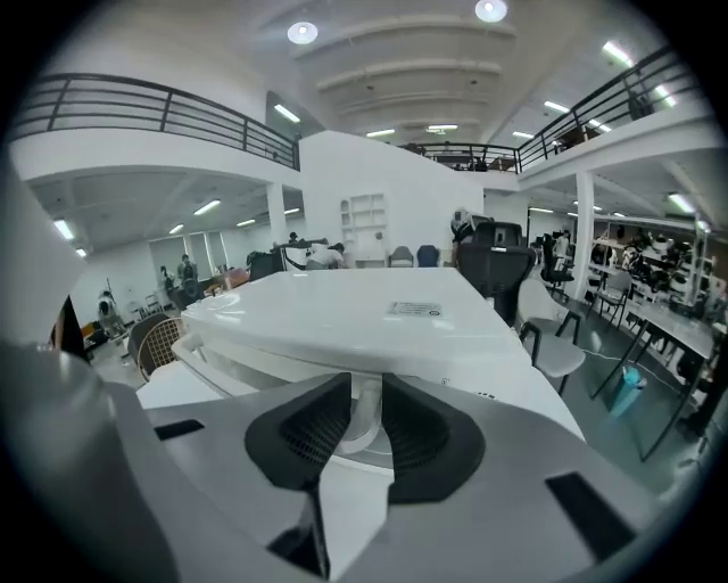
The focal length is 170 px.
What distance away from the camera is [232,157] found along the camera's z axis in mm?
1816

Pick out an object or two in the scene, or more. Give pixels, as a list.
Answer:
- white handle [362, 428]

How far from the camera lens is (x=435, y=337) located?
0.117 m

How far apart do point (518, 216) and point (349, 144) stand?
4518mm

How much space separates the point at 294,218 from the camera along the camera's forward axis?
450.1cm

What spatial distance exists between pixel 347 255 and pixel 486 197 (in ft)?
12.440

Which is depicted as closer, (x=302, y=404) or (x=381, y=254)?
(x=302, y=404)

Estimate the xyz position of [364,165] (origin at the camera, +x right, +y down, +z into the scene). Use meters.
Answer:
(0.003, -2.481, 2.957)

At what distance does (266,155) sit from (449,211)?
379.8 centimetres

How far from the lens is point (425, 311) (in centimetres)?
14.6

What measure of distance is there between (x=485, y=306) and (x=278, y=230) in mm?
3621

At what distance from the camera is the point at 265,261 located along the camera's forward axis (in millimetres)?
2588

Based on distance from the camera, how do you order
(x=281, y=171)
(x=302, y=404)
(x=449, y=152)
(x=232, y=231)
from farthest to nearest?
1. (x=232, y=231)
2. (x=449, y=152)
3. (x=281, y=171)
4. (x=302, y=404)

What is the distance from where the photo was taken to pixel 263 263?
8.307ft

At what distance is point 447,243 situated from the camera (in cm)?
326.4

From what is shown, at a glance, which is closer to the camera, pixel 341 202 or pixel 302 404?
pixel 302 404

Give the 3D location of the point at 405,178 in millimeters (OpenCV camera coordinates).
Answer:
(806, -2208, 2961)

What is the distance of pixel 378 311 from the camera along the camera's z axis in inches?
5.97
